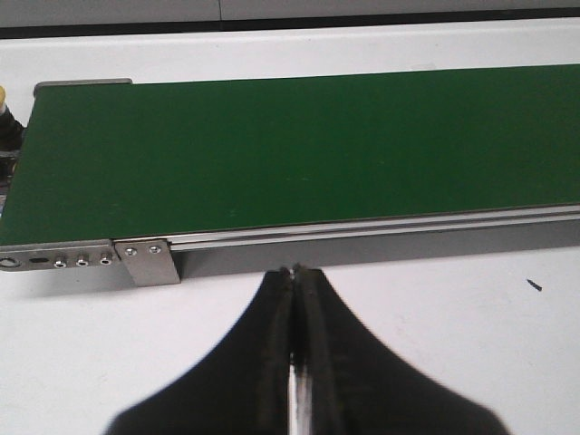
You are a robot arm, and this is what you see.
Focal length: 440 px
z offset the green conveyor belt at (299, 144) from the spot at (32, 236): 0.057 m
camera range to the spot at (148, 124): 0.353 m
the spot at (43, 73) camera distance: 0.480 m
